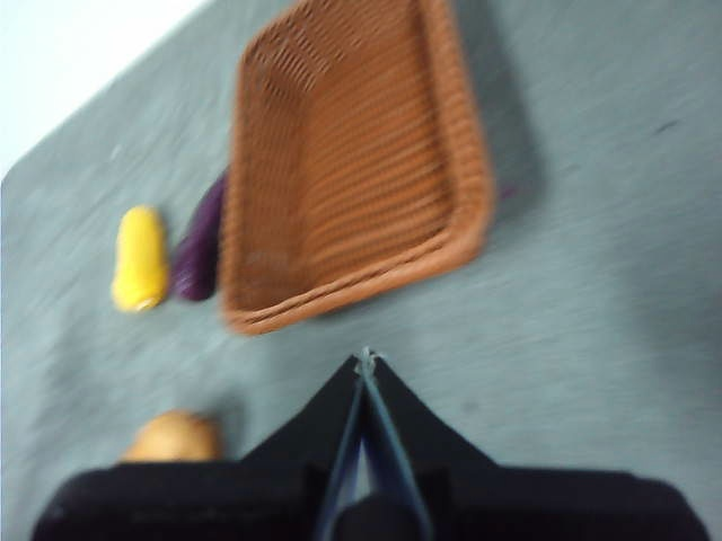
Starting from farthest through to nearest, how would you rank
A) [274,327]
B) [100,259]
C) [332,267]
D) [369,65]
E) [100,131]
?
[100,131] > [100,259] > [369,65] > [332,267] > [274,327]

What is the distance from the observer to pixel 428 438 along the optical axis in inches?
3.45

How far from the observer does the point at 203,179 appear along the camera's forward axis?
0.528 meters

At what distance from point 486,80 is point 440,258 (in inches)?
6.85

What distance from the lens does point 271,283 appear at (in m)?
0.362

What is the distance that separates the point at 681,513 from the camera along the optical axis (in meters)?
0.054

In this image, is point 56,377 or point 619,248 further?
point 56,377

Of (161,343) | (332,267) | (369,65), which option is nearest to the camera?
(332,267)

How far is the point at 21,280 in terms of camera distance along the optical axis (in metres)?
0.701

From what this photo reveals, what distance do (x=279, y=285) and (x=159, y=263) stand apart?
194 millimetres

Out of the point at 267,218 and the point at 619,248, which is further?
the point at 267,218

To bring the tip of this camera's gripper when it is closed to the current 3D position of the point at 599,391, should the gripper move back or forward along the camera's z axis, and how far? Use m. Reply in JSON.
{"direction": "forward", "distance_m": 0.110}

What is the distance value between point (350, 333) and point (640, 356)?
17.3cm

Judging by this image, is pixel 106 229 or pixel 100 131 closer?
pixel 106 229

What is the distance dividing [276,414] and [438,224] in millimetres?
170

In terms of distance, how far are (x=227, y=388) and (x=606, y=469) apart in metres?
0.268

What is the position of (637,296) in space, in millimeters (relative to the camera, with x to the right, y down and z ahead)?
(131, 14, 250)

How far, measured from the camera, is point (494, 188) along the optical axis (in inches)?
12.63

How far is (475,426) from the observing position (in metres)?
0.271

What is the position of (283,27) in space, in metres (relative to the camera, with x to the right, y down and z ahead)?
(-0.072, -0.202, 0.427)

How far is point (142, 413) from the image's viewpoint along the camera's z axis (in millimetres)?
438

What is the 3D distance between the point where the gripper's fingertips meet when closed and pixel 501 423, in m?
0.157

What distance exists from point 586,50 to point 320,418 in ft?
1.036

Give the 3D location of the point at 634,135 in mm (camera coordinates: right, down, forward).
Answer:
(146, -74, 282)

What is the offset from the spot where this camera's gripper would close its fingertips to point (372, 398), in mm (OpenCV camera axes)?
(1, 2, -26)

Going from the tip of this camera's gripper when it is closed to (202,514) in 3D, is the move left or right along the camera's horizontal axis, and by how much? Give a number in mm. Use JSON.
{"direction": "left", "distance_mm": 17}

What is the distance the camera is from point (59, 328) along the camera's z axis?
58.4 centimetres
